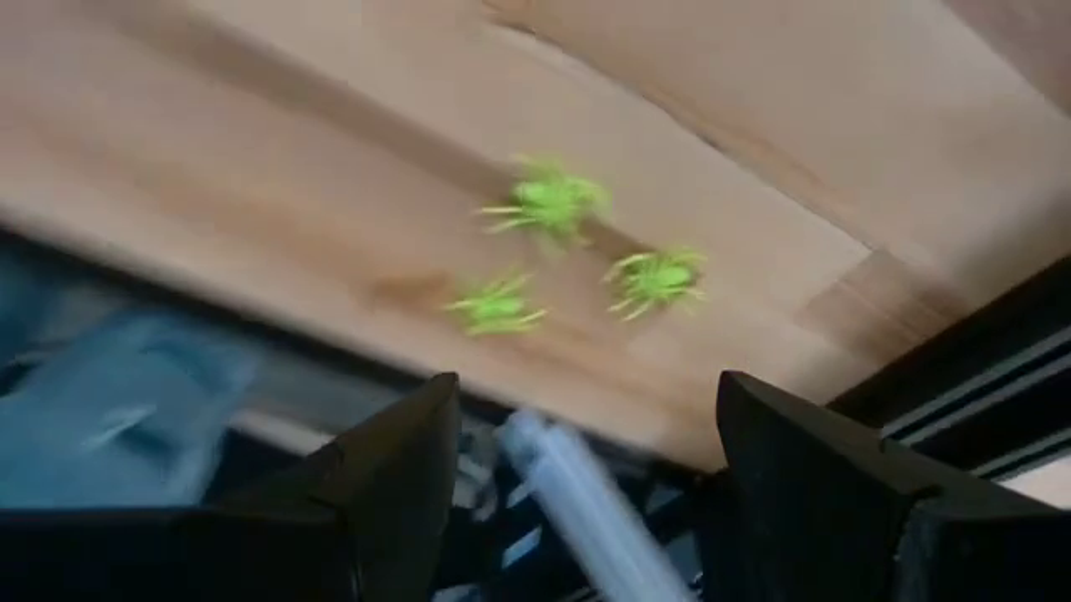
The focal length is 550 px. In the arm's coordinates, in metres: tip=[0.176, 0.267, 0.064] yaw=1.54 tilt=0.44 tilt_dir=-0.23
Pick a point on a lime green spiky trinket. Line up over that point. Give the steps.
Lime green spiky trinket: pixel (556, 198)
Spot straight below the gripper: (605, 201)
Offset right in the image: about -0.014 m
Offset up in the image: about 0.001 m
Image right, in the arm's axes = (cos(yaw), sin(yaw)) = (cos(1.54), sin(1.54)) = (0.031, 1.000)
Image up, in the arm's axes = (-sin(yaw), cos(yaw)) = (-1.000, 0.031)
Move = offset right * image right + offset up * image up = -0.014 * (0.031, 1.000) + 0.001 * (-1.000, 0.031) = (-0.001, -0.014) m
New position = tip + move = (0.176, 0.267) + (-0.001, -0.014) = (0.175, 0.253) m
Distance to move = sqrt((-0.001)^2 + (-0.014)^2) = 0.014 m
Lined up before moving (within 0.02 m)? 0.014 < 0.02, so yes
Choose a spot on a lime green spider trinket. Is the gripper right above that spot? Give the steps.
Lime green spider trinket: pixel (653, 276)
Spot straight below the gripper: (605, 201)
Offset right in the image: about 0.018 m
Offset up in the image: about -0.027 m
Image right, in the arm's axes = (cos(yaw), sin(yaw)) = (cos(1.54), sin(1.54)) = (0.031, 1.000)
Image up, in the arm's axes = (-sin(yaw), cos(yaw)) = (-1.000, 0.031)
Move = offset right * image right + offset up * image up = 0.018 * (0.031, 1.000) + (-0.027) * (-1.000, 0.031) = (0.028, 0.017) m
New position = tip + move = (0.176, 0.267) + (0.028, 0.017) = (0.204, 0.284) m
Distance to move = sqrt(0.028^2 + 0.017^2) = 0.033 m
Lined up (within 0.02 m)? 0.033 >= 0.02, so no
